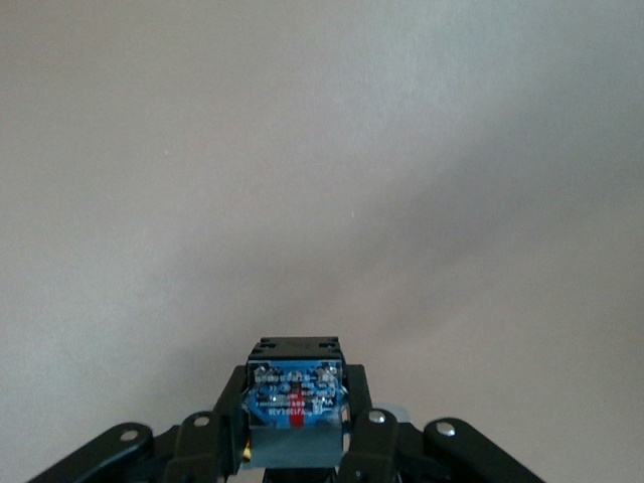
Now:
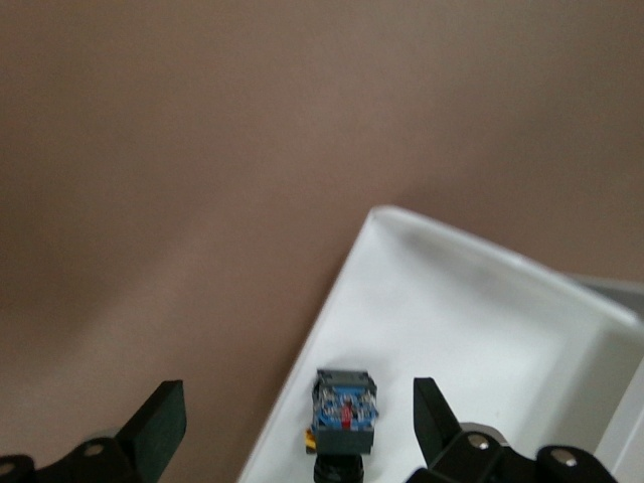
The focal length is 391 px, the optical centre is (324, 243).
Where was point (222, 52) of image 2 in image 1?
[198, 360]
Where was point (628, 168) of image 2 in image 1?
out of view
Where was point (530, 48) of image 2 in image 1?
[551, 381]
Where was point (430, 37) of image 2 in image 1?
[435, 362]
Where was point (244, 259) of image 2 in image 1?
out of view
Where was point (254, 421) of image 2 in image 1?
out of view
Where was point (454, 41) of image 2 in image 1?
[462, 368]
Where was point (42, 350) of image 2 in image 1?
out of view
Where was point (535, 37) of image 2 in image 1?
[559, 370]
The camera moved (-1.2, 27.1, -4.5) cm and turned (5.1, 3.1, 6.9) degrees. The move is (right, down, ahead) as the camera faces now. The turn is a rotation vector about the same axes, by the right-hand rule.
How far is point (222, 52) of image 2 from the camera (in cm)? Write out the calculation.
Match in image 1: (198, 360)
Lens distortion: small
Without the rotation = (198, 360) rotated by (-5.1, -3.1, -6.9) degrees = (188, 418)
Disparity in y = 418 - 52 = 366 px
Pixels from centre = 418 - 243 = 175 px
Depth = (focal length * move down - pixels from centre * move ahead) / disparity = (391 * 27.1 - 175 * (-4.5)) / 366 = (10596.1 - (-787.5)) / 366 = 11383.6 / 366 = 31.1 cm
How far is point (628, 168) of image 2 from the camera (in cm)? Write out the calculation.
Match in image 1: out of view, so can't triangulate
Depth: about 33.8 cm
